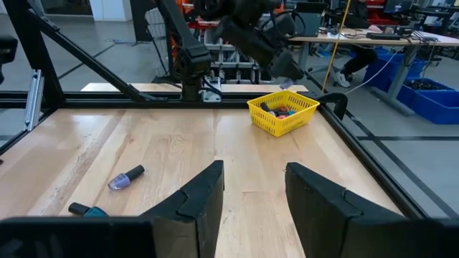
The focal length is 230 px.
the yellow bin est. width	0.174 metres
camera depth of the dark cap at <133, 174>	0.400 metres
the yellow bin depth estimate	0.646 metres
